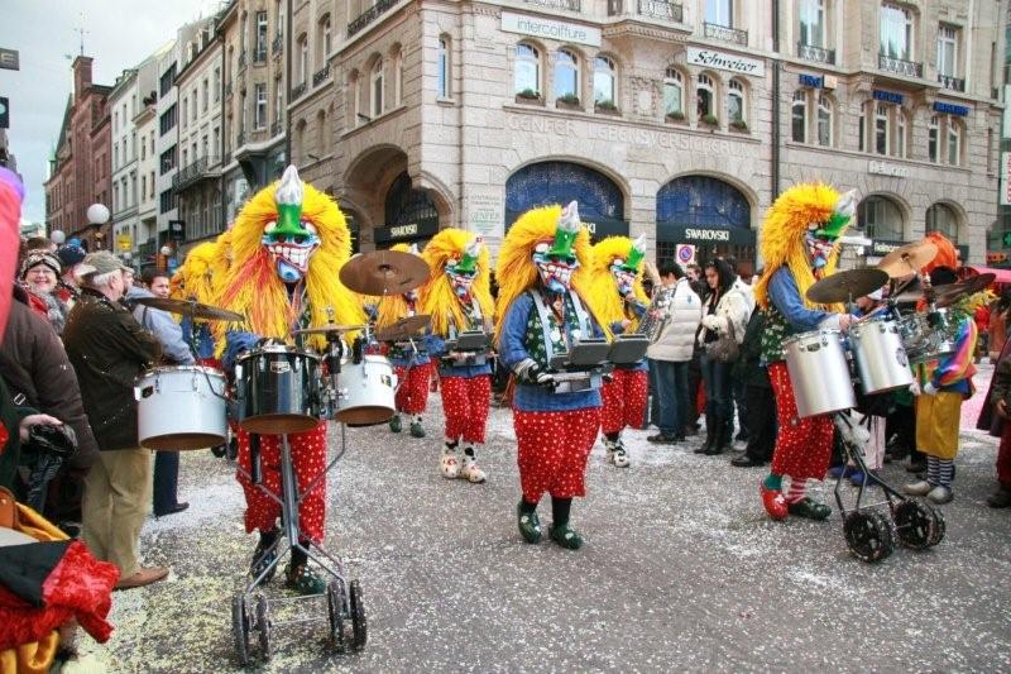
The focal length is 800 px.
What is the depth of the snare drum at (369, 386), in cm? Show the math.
Opposite edges: (365, 355), (365, 426)
Actual size ≈ 30.8 cm
Apparent size = 426 - 355 = 71 px
Distance from the camera = focal length × actual size / apparent size = 800 × 30.8 / 71 = 347.0 cm
